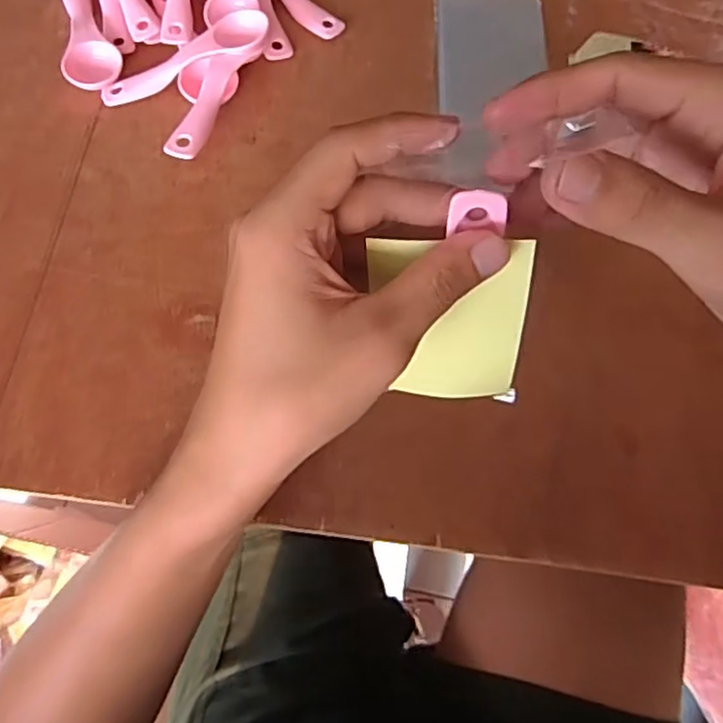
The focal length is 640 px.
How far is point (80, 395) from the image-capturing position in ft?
1.058

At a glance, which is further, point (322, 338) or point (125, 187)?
point (125, 187)

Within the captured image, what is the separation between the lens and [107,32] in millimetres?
388

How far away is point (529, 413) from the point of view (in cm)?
35.1

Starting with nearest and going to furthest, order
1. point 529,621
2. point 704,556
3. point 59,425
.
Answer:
point 59,425 → point 704,556 → point 529,621

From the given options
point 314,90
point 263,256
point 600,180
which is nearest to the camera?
point 600,180

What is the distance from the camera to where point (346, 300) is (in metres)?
0.219

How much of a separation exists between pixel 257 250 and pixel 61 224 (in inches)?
7.91

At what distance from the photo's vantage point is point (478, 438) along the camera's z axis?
1.134 ft

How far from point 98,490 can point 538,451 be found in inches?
8.63

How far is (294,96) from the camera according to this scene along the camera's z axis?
399 mm

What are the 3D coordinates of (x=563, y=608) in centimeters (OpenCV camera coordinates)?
(13.0, 15.7, 47.9)

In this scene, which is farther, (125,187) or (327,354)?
(125,187)

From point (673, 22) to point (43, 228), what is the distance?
0.459 meters

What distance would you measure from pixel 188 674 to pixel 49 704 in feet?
0.925

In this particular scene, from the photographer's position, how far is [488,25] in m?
0.431

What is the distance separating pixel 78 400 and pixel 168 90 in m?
0.205

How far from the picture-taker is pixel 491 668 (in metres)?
0.488

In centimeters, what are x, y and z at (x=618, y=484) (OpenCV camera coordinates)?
(12.7, 5.7, 35.3)

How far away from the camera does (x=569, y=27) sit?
446mm

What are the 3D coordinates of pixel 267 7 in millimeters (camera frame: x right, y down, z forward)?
(-66, -249, 408)

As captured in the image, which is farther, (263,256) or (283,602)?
(283,602)

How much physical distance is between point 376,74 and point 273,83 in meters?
0.071
